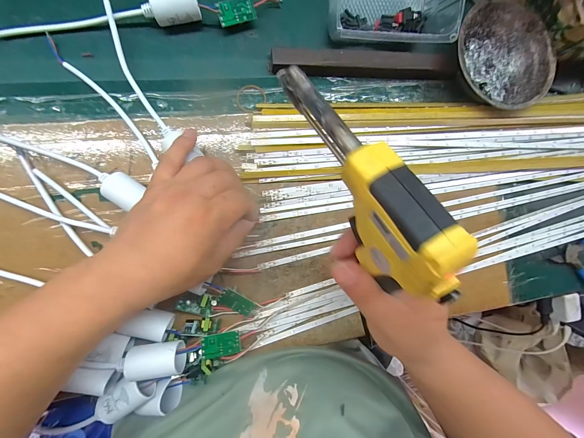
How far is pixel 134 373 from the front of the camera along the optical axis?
0.749 feet

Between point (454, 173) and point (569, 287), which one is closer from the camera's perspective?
point (454, 173)

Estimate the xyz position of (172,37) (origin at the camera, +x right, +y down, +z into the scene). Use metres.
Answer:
(-0.126, -0.191, 0.283)

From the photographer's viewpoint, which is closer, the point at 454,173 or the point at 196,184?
the point at 196,184

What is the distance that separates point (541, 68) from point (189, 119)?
0.413 metres

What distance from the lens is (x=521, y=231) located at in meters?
0.338

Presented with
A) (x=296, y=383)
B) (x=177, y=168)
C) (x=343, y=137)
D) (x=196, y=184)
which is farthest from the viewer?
(x=296, y=383)

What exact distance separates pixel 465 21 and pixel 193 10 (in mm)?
290

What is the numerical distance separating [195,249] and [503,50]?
439mm

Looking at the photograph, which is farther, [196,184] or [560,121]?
[560,121]

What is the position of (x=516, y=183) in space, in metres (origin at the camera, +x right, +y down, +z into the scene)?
(0.284, -0.045, 0.340)

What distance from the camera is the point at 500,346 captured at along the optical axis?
2.133 feet

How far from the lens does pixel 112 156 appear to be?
10.41 inches

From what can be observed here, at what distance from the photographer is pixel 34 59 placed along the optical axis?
0.259 metres

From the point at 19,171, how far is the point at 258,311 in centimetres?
26.4

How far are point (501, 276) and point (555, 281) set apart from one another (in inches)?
3.26

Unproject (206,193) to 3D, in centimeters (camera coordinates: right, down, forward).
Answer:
(-6.7, -2.0, 21.1)

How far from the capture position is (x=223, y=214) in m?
0.208

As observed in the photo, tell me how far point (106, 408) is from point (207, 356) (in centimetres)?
9.2

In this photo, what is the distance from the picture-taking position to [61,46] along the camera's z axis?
26.1cm

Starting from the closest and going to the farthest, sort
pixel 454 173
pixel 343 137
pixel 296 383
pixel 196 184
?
pixel 343 137, pixel 196 184, pixel 296 383, pixel 454 173

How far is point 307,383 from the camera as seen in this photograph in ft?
0.830

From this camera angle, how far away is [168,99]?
0.278m
